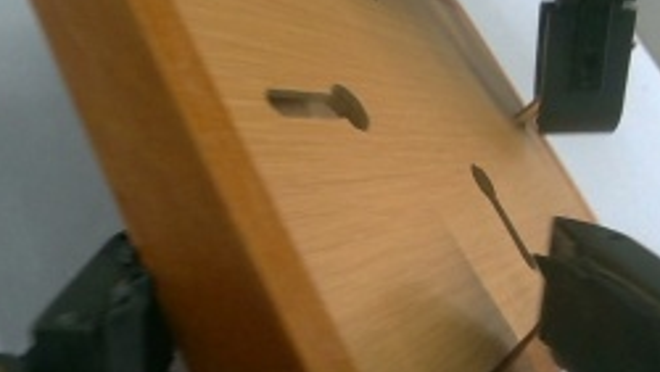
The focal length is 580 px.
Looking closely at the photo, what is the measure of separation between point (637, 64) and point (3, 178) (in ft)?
1.289

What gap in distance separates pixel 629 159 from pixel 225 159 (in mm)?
289

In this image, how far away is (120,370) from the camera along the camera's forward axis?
2.42 inches

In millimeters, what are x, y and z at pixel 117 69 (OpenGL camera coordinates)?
(-26, 14, -71)

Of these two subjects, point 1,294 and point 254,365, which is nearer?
point 254,365

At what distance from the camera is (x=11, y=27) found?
0.429 ft

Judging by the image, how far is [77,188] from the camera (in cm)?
12.1

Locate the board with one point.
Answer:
(323, 172)

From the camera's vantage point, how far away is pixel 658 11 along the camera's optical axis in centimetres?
159.9

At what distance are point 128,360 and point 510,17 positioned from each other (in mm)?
284

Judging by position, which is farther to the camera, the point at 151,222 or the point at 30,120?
the point at 30,120

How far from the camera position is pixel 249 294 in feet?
0.212

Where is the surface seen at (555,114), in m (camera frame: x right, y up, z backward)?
(0.061, 0.019, -0.158)

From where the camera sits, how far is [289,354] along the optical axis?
6.2 cm

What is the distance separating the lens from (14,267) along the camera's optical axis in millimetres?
105

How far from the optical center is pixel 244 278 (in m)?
0.065

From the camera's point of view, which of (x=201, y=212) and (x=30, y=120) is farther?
(x=30, y=120)

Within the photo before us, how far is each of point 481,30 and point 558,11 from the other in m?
0.135
